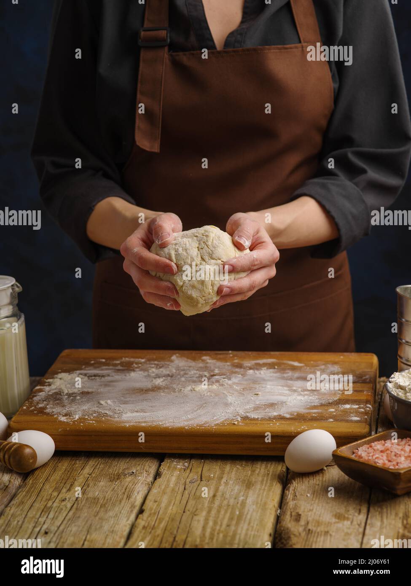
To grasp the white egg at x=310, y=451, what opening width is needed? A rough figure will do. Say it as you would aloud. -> four centimetres
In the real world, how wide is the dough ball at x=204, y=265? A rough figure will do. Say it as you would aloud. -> twelve centimetres
